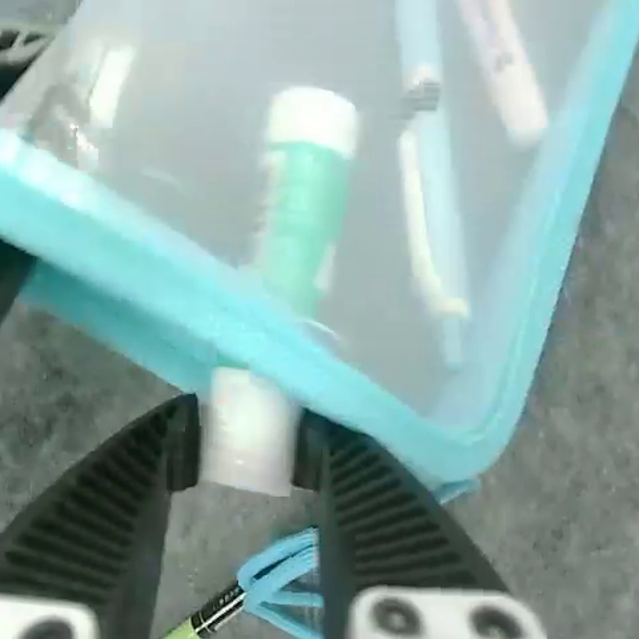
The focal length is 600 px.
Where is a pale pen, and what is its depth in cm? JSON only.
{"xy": [502, 60], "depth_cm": 21.7}
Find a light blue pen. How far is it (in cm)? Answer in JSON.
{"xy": [425, 187], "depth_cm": 19.6}
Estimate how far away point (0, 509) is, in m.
0.233
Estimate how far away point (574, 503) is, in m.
0.244
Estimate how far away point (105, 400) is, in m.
0.229
